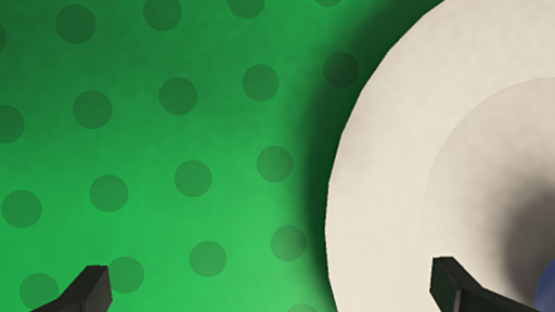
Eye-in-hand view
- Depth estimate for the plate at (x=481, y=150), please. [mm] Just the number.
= 236
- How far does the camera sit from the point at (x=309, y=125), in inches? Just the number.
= 9.1
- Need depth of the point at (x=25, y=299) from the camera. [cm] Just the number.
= 22.1
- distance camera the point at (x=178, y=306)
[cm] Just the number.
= 22.8
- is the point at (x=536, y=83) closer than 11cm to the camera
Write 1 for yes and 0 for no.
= 0
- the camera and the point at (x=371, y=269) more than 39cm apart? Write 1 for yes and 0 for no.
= 0
